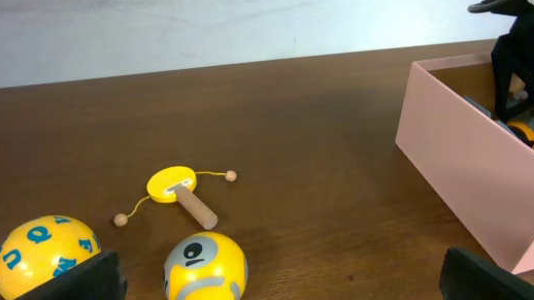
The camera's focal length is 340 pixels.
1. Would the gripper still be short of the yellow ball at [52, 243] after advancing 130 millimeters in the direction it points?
no
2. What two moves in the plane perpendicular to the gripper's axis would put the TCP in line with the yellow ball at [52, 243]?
left by 157 millimeters and down by 84 millimeters
